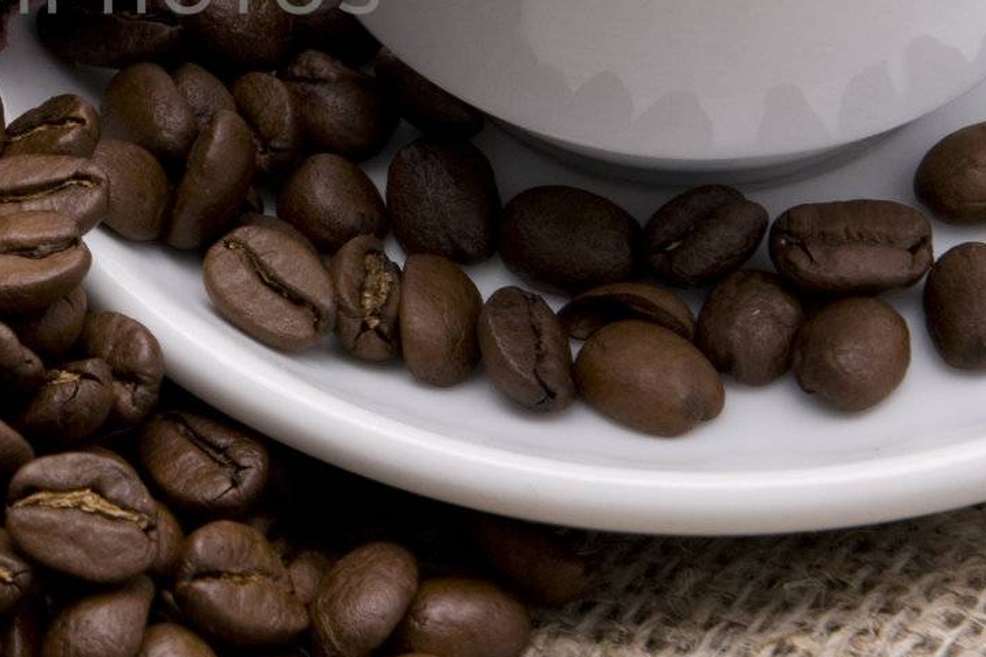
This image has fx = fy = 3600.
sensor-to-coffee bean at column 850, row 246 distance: 0.256 m.
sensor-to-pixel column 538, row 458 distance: 0.250 m.
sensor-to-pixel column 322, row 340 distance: 0.261 m.
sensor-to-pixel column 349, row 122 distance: 0.271 m.
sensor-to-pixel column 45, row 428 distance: 0.252 m.
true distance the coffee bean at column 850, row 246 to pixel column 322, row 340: 0.038 m.
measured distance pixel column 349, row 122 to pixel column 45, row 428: 0.036 m.
